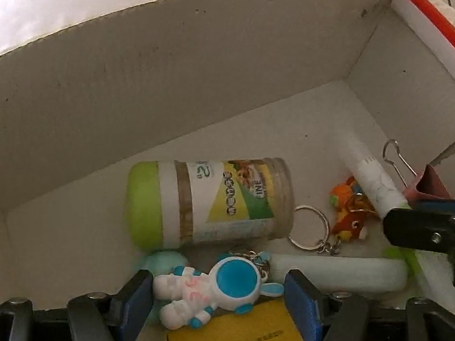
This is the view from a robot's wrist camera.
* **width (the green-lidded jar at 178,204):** 4 cm.
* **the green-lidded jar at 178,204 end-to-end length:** 8 cm.
